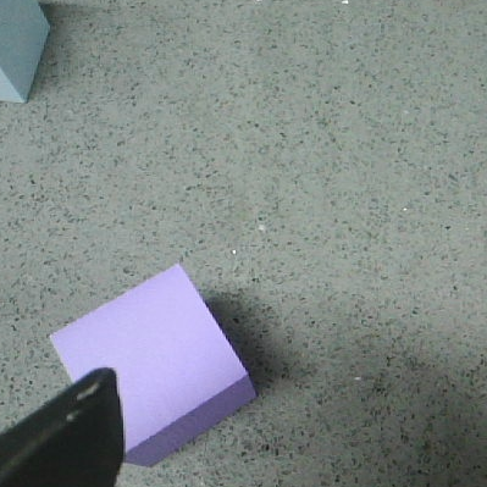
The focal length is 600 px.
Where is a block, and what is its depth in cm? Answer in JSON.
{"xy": [183, 378], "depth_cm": 24.9}
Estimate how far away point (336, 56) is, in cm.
39.0
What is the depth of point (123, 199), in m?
0.343
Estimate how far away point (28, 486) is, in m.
0.083
